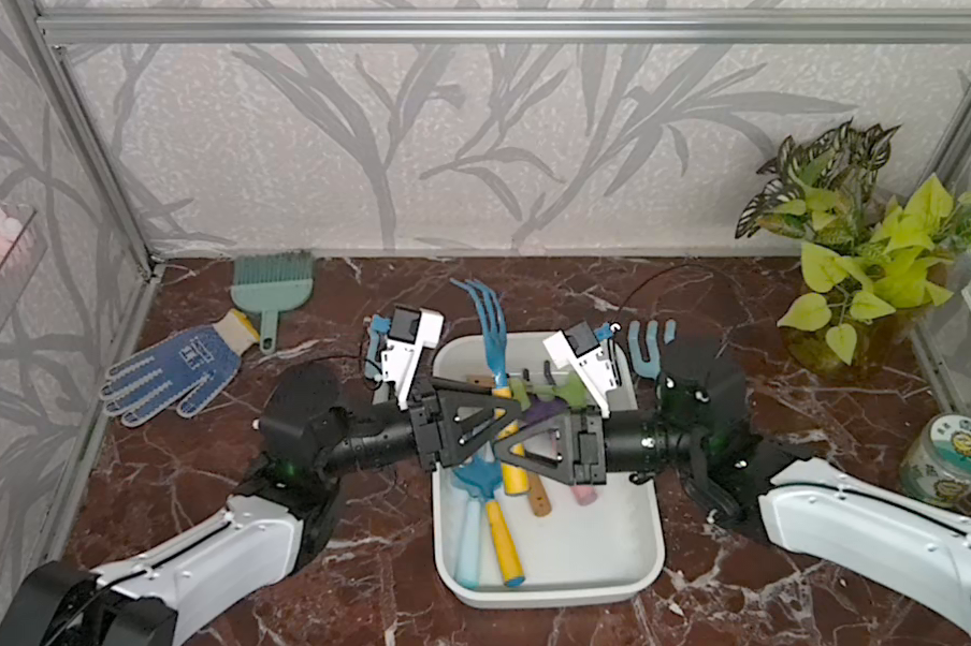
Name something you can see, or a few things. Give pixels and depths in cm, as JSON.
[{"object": "potted green plant", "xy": [874, 259], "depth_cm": 90.2}, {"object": "blue dotted work glove", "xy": [199, 362], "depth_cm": 109.9}]
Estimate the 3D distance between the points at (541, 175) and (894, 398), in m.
0.57
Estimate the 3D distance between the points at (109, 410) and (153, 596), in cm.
64.7
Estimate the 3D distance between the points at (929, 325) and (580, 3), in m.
0.71
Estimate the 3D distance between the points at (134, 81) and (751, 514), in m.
0.91
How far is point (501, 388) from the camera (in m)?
0.74
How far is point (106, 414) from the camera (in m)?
1.05
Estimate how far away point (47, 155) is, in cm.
102.1
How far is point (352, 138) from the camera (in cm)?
111.5
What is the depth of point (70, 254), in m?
1.08
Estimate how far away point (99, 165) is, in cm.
109.5
